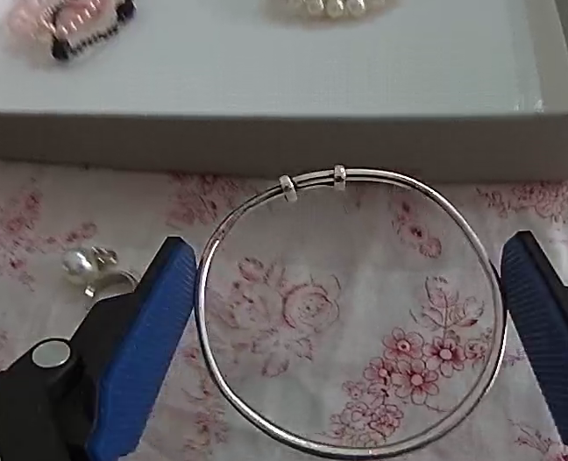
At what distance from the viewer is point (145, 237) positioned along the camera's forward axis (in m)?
0.192

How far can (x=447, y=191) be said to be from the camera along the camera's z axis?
17.5 centimetres

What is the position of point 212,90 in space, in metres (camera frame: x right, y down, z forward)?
(-0.031, -0.059, 0.226)

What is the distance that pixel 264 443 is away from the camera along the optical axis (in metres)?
0.145

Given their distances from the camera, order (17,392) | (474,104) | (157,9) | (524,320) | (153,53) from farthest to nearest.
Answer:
1. (157,9)
2. (153,53)
3. (474,104)
4. (524,320)
5. (17,392)

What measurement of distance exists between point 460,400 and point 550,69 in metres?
0.130

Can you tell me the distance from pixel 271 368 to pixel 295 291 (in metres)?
0.026

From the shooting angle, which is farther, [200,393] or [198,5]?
[198,5]

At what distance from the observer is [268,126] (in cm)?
16.5

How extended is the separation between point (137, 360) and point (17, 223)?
14.9cm

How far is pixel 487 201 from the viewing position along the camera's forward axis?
16.9cm

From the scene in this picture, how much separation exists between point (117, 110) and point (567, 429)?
0.705ft

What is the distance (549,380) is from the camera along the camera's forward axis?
0.086m

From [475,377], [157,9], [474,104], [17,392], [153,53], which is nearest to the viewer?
[17,392]

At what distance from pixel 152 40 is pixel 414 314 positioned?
0.614 ft

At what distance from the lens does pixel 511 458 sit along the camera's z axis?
12.7 cm

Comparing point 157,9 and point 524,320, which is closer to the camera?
point 524,320

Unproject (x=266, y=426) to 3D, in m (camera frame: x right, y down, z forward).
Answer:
(-0.006, 0.054, 0.140)

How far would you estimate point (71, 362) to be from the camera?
8.1 centimetres

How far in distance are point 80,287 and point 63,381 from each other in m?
0.115

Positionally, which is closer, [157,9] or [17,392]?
[17,392]

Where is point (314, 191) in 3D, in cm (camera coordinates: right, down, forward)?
(1.0, -1.3, 18.7)

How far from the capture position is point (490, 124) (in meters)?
0.145
